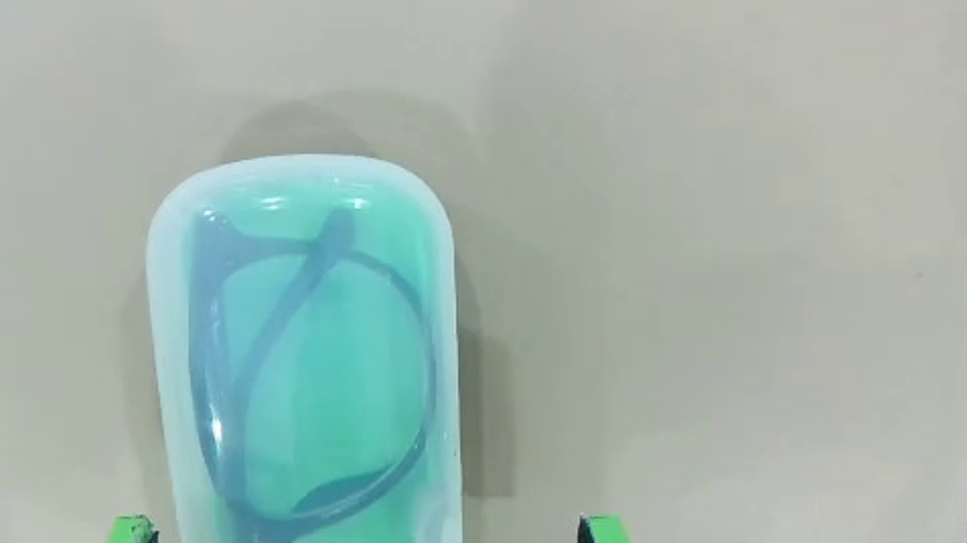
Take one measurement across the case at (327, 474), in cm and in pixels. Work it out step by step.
True size ≈ 6.2 cm
Endpoints: (172, 479), (460, 470)
Size in the image = √((460 - 172)² + (479 - 470)²) = 288 px
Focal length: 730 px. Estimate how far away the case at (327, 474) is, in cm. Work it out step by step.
Distance = focal length × true size / size in the image = 730 × 6.2 / 288 = 15.7 cm
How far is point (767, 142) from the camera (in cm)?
15.9
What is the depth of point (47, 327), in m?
0.160
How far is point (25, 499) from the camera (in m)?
0.169
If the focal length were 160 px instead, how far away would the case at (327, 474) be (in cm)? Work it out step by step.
Distance = focal length × true size / size in the image = 160 × 6.2 / 288 = 3.4 cm
